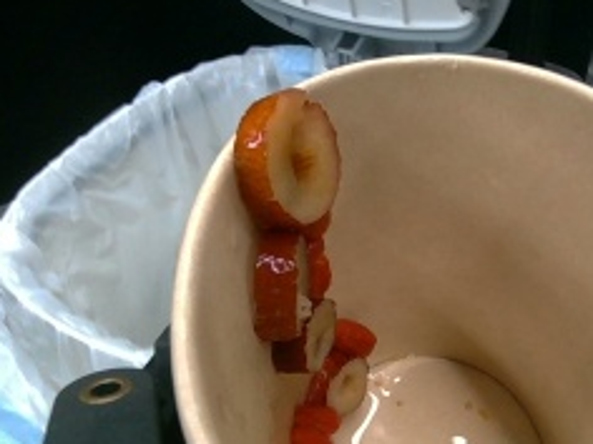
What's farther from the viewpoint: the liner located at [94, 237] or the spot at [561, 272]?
The liner located at [94, 237] is farther.
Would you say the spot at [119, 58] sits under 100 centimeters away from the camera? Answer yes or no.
Yes.
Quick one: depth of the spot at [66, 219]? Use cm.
The depth is 29.9 centimeters.
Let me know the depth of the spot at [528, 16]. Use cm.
Looks like 142.7 centimeters.
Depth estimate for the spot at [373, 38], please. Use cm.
30.8 centimeters.
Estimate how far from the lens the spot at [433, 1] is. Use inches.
Maybe 10.3 inches.
